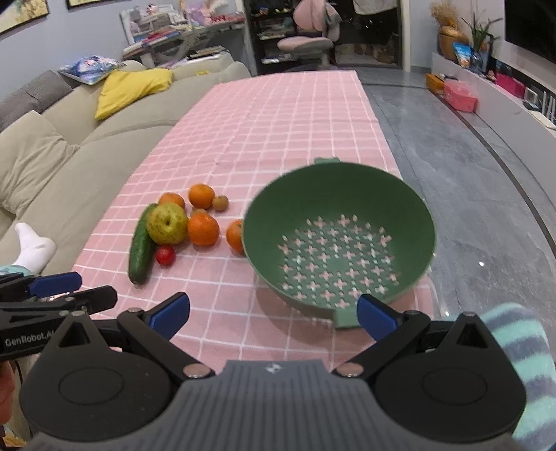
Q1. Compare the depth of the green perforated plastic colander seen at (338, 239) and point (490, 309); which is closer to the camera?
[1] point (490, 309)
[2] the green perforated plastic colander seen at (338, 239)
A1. [2]

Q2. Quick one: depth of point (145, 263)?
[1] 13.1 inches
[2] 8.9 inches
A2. [1]

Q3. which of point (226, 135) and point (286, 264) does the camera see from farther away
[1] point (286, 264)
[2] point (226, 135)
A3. [2]

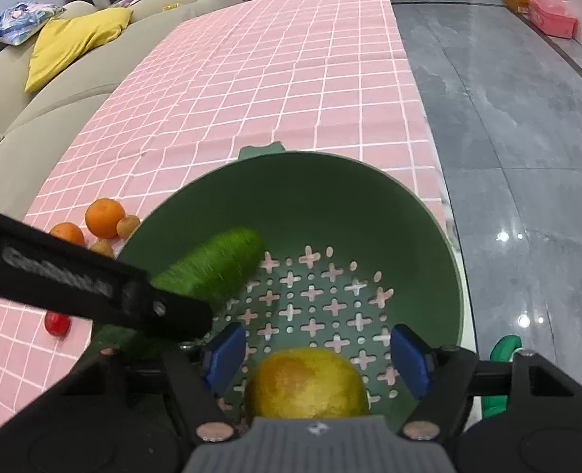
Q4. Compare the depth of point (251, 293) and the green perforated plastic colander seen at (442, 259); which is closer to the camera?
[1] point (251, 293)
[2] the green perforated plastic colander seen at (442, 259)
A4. [2]

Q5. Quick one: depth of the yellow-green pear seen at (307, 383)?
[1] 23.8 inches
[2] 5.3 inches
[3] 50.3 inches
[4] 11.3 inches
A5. [2]

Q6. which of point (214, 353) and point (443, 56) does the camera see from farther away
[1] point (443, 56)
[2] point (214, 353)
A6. [1]

